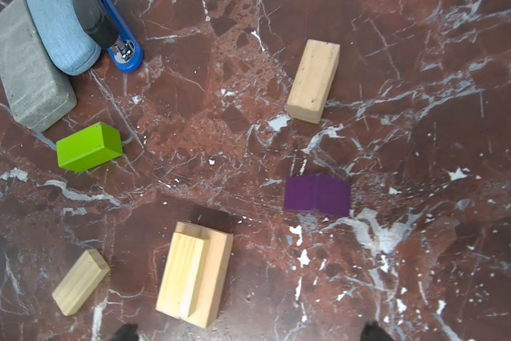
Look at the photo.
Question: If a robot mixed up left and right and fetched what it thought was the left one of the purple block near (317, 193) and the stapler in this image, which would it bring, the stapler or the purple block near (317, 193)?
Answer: The purple block

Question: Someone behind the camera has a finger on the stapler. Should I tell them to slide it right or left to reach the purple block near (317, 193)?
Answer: Right

